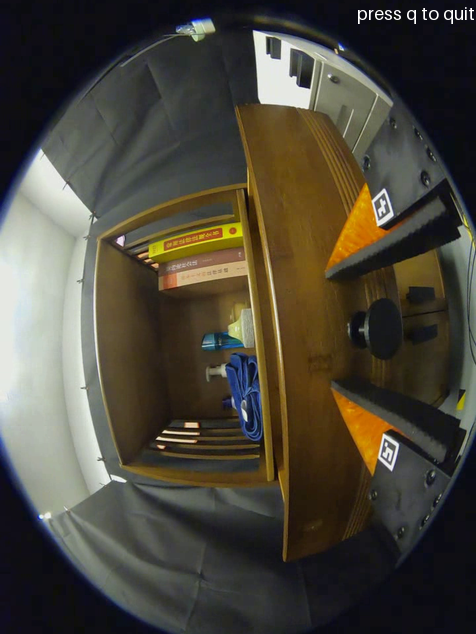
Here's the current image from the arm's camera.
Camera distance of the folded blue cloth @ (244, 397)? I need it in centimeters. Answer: 48.6
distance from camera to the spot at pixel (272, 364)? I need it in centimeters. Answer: 39.7
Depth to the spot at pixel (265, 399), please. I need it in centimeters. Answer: 36.9
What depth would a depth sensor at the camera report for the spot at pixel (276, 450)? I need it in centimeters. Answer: 38.7
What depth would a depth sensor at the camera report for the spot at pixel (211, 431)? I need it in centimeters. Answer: 63.9
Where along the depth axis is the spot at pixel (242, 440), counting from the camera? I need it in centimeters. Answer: 55.8
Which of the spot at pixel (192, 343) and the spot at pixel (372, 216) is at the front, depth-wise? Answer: spot at pixel (372, 216)
